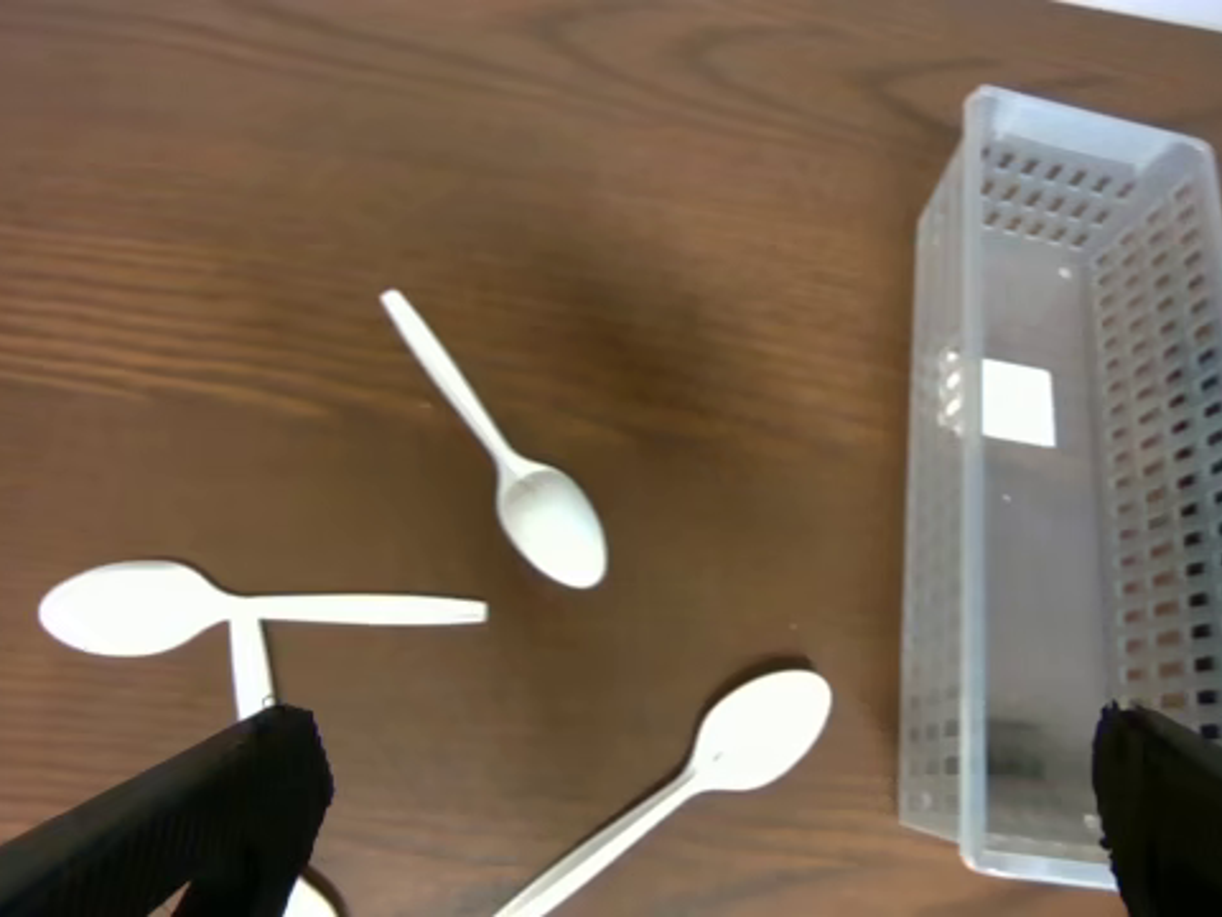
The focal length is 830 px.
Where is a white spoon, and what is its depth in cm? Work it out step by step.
Position in the image: (131, 607)
Edges: (42, 608), (484, 608)
Apparent span = 484 - 42 = 442 px
Actual span ≈ 16.9 cm
Depth = focal length * actual span / apparent span = 830 * 16.9 / 442 = 31.7 cm
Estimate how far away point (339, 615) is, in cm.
33.8
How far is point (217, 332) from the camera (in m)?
0.372
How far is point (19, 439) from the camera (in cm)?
34.0
